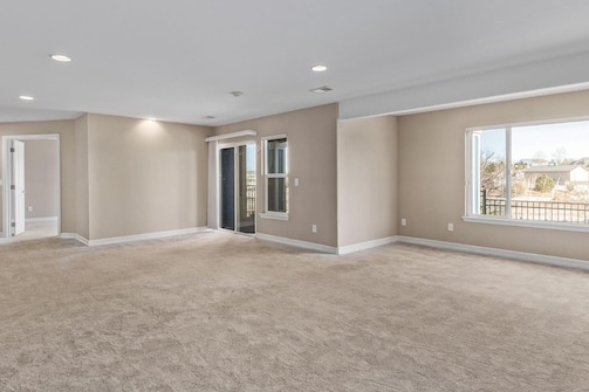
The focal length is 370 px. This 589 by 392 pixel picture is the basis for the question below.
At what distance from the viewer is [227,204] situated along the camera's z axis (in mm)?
8019

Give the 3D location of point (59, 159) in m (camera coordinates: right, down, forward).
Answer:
(-4.67, -0.73, 7.15)

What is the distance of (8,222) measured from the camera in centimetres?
737

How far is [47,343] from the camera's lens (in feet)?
9.00

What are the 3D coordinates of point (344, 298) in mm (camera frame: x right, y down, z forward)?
(501, 1024, 3735)

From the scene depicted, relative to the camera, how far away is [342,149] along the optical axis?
5.71 meters

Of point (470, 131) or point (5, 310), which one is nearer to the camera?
point (5, 310)

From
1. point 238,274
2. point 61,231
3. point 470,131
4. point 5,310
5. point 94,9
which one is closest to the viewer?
point 94,9

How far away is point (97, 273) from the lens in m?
4.66

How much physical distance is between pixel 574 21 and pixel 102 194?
22.4 ft

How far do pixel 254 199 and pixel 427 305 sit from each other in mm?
4498

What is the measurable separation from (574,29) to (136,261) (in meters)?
5.55

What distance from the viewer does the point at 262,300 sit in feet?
12.1

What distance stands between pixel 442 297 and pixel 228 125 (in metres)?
5.48

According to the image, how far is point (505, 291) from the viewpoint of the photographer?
3962mm

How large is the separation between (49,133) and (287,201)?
5016 millimetres

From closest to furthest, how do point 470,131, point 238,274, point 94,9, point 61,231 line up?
1. point 94,9
2. point 238,274
3. point 470,131
4. point 61,231

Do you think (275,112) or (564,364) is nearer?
(564,364)

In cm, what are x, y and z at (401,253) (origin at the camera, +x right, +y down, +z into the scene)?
(167, 89, 584)

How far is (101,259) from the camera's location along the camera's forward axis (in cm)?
542

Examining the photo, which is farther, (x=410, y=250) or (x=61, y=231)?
(x=61, y=231)

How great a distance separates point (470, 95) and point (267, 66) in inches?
89.4

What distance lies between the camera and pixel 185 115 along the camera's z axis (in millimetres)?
6574
